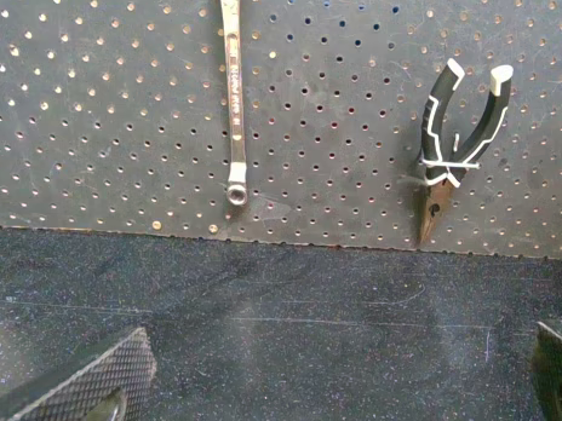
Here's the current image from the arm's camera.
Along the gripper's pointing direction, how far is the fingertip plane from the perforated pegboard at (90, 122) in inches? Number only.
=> 9.1
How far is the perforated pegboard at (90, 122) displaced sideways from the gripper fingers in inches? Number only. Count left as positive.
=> +8.4
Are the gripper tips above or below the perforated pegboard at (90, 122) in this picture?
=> below
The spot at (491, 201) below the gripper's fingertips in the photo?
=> no
